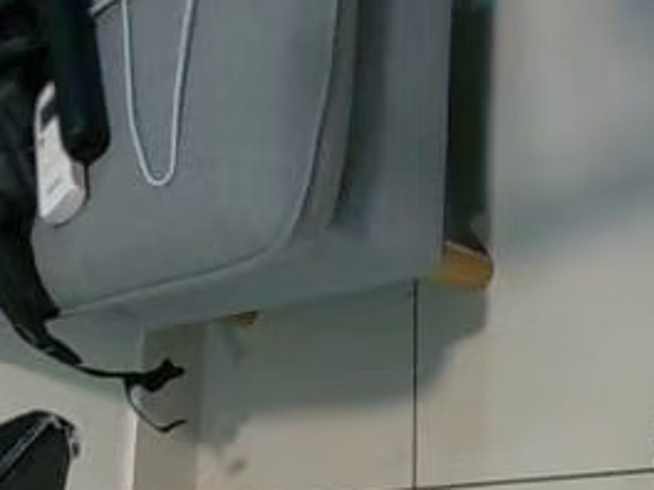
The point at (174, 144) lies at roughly 74.8 centimetres from the camera.
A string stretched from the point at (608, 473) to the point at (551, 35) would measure 43.5 centimetres.
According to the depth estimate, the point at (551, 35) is 101.2 centimetres from the camera.
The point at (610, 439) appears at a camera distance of 84.1 centimetres.
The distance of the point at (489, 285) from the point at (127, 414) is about 46.1 centimetres.
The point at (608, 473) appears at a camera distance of 83.4 centimetres.
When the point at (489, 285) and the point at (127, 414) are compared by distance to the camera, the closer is the point at (489, 285).
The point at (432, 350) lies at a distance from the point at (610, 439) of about 22.2 centimetres.
